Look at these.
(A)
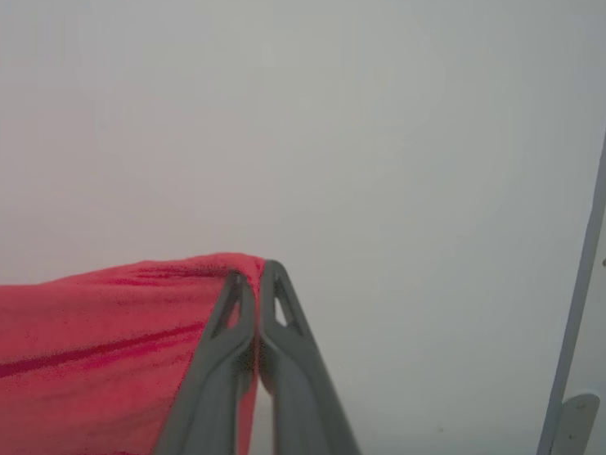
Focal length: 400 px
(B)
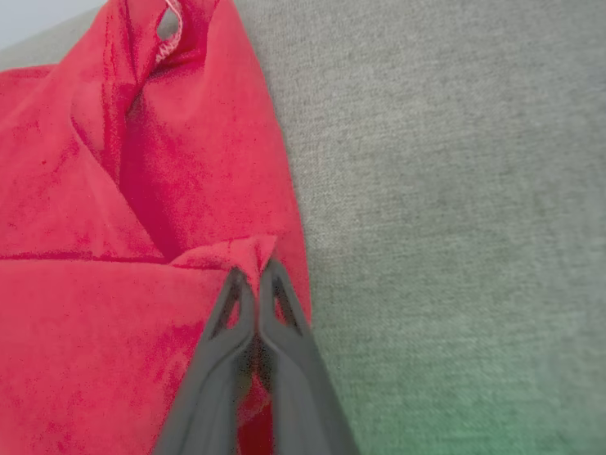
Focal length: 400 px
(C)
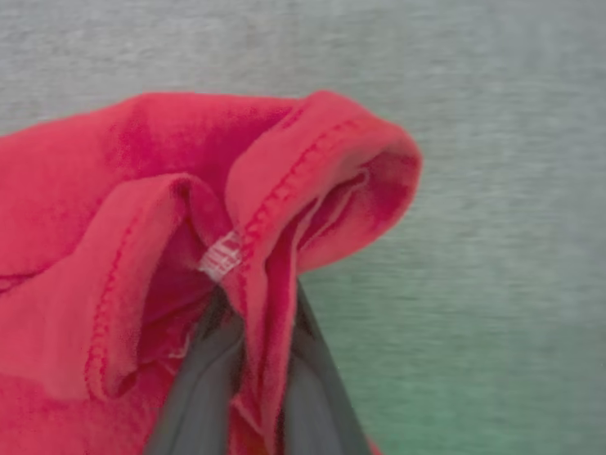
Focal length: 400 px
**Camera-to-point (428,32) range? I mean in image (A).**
It's 0.344 m away.

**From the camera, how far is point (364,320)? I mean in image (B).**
Looks like 0.126 m.

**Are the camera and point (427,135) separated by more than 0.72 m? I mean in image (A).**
nope

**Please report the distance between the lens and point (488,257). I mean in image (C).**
Its depth is about 0.131 m.

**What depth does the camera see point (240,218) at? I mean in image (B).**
It's roughly 0.131 m from the lens.

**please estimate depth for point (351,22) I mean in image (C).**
Point (351,22) sits about 0.140 m away.

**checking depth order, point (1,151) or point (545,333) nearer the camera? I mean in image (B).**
It looks like point (545,333) is nearer.

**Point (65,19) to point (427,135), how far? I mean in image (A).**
Around 0.341 m.

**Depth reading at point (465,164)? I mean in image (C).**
0.135 m.

